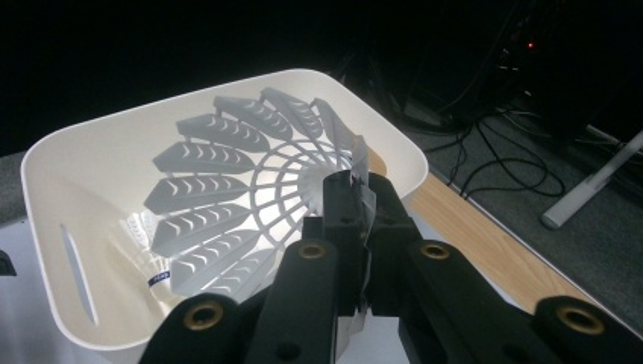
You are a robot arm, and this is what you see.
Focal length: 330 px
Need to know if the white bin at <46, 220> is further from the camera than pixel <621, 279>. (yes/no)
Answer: No.
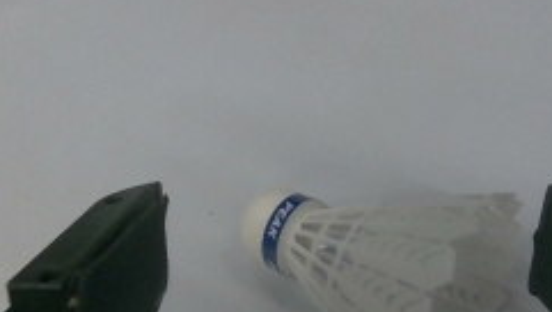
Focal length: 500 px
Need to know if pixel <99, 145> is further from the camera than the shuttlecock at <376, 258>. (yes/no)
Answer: Yes.
